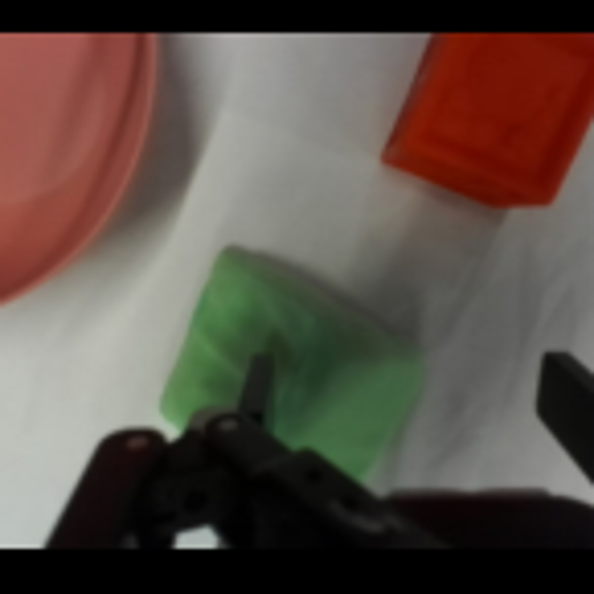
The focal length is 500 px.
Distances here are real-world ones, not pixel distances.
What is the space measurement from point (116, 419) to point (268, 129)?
15.0cm

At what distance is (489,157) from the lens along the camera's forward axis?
0.161 m

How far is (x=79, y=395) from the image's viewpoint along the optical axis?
9.22 inches

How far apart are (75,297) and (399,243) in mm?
146

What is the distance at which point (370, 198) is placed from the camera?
0.214 m

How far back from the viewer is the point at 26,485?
0.242 metres

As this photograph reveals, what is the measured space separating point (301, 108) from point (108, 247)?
0.340ft

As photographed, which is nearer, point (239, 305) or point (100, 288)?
point (239, 305)

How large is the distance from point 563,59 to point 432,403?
0.482ft

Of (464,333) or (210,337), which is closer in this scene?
(210,337)

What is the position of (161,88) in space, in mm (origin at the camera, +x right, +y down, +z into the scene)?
(-57, -88, 211)

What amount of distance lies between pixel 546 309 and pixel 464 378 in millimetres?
48

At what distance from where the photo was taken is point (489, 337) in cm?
22.1

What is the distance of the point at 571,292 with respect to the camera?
216 mm

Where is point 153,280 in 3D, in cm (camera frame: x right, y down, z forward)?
(-6.4, -0.7, 22.4)

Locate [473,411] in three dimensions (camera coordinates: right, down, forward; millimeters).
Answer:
(82, 54, 227)

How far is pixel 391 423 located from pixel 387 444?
0.117 feet

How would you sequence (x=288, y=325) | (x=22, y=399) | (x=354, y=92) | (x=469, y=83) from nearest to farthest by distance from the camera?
1. (x=469, y=83)
2. (x=288, y=325)
3. (x=354, y=92)
4. (x=22, y=399)

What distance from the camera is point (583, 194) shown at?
21.0 centimetres

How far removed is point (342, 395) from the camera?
0.188 m

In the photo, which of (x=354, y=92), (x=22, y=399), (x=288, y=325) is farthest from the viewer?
(x=22, y=399)

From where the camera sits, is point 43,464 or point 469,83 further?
point 43,464

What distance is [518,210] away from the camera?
0.212 meters
